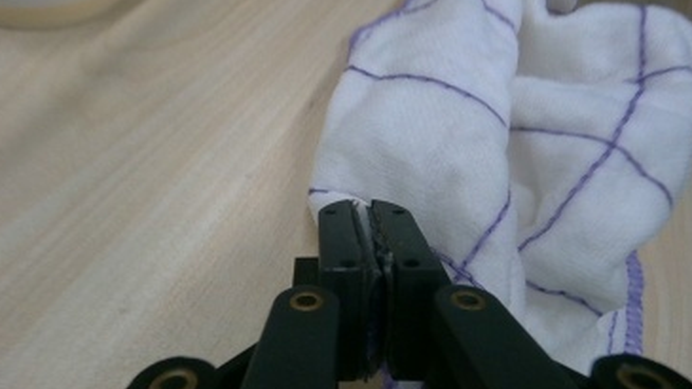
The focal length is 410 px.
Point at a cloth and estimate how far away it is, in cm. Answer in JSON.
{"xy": [528, 111], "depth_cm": 10.5}
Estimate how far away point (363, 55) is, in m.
0.129
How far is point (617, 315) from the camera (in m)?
0.133
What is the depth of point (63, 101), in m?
0.131
